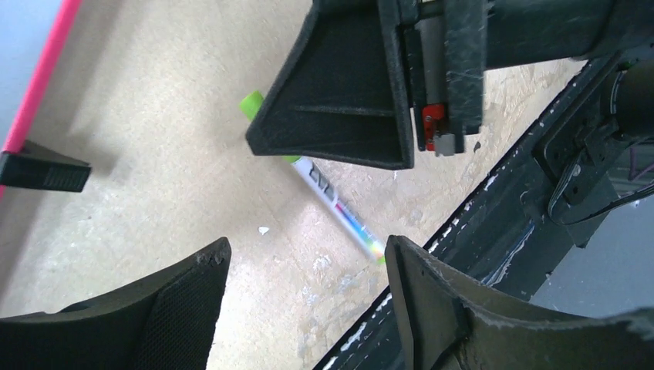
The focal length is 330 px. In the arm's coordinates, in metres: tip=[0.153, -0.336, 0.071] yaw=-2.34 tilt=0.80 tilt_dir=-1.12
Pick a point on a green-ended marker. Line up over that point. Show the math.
Green-ended marker: at (335, 204)
Going straight down, the gripper lands at: (284, 218)
Gap right in the picture ~ 0.033 m
Gap up in the picture ~ 0.007 m
Picture right, in the arm's axes = (cos(yaw), sin(yaw)) = (cos(-2.34), sin(-2.34)) = (-0.696, -0.718)
Picture up, in the arm's axes = (-sin(yaw), cos(yaw)) = (0.718, -0.696)
Move = gap right * picture right + gap up * picture up = 0.033 * (-0.696, -0.718) + 0.007 * (0.718, -0.696) = (-0.018, -0.029) m
Target = tip + move = (0.153, -0.336) + (-0.018, -0.029) = (0.135, -0.365) m
Distance to move = sqrt((-0.018)**2 + (-0.029)**2) = 0.034 m
Already lined up (within 0.02 m)? 0.034 >= 0.02, so no
